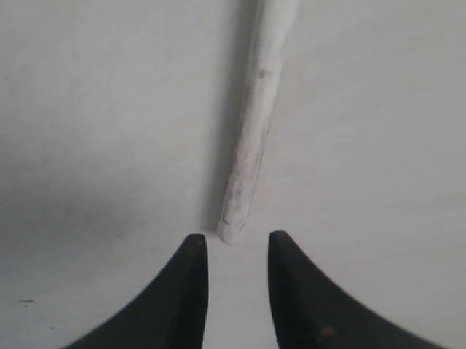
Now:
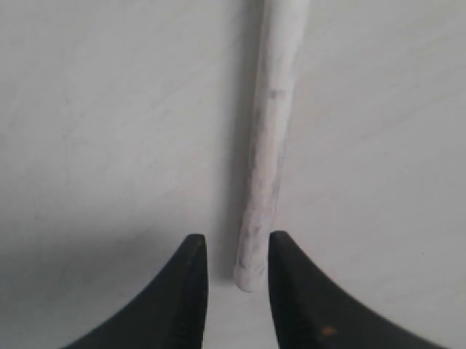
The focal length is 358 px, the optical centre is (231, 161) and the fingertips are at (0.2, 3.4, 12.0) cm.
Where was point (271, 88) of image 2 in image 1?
[260, 68]
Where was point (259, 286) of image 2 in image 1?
[239, 240]
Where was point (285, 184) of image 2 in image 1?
[268, 155]
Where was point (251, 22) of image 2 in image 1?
[247, 4]
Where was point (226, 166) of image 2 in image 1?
[216, 134]
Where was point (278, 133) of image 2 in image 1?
[264, 110]
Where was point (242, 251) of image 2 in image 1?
[226, 210]
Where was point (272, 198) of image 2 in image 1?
[255, 167]
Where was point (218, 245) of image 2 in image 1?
[204, 199]
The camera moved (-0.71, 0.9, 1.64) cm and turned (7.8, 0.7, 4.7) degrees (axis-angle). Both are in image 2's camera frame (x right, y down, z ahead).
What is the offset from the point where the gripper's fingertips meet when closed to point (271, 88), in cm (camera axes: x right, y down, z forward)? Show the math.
In image 1: (260, 68)
Lens distortion: small
With the camera's turn undone = (260, 68) rotated by (-7.8, -0.7, -4.7) degrees = (249, 117)
Disparity in y = 117 - 88 = 29 px
Pixels from centre = 117 - 161 = -44 px
Depth = (focal length · move down - pixels from centre · move ahead) / disparity = (358 · 0.9 - (-44) · 1.64) / 29 = (322.2 - (-72.16)) / 29 = 394.36 / 29 = 13.6 cm
Right of the camera = (x - centre x) · depth / focal length = (271 - 231) · 13.6 / 358 = 1.5 cm
Down from the camera = (y - centre y) · depth / focal length = (88 - 161) · 13.6 / 358 = -2.8 cm
From the fingertips = (right, down, depth) - fingertips = (1.5, -2.8, 13.6) - (0.2, 3.4, 12.0) = (1.3, -6.2, 1.6) cm
Would the fingertips close on that exact spot? no
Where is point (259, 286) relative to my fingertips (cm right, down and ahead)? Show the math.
In image 1: (239, 240)
Lens distortion: small
With the camera's turn undone = (239, 240) rotated by (-7.8, -0.7, -4.7) degrees = (244, 292)
Disparity in x = 244 - 259 = -15 px
Pixels from centre = 244 - 231 = 13 px
Depth = (focal length · move right - pixels from centre · move ahead) / disparity = (358 · (-0.71) - 13 · 1.64) / (-15) = (-254.18 - 21.32) / (-15) = -275.5 / (-15) = 18.4 cm
Right of the camera = (x - centre x) · depth / focal length = (259 - 231) · 18.4 / 358 = 1.4 cm
Down from the camera = (y - centre y) · depth / focal length = (286 - 161) · 18.4 / 358 = 6.4 cm
From the fingertips = (right, down, depth) - fingertips = (1.4, 6.4, 18.4) - (0.2, 3.4, 12.0) = (1.2, 3.0, 6.4) cm
Would the fingertips close on that exact spot? no
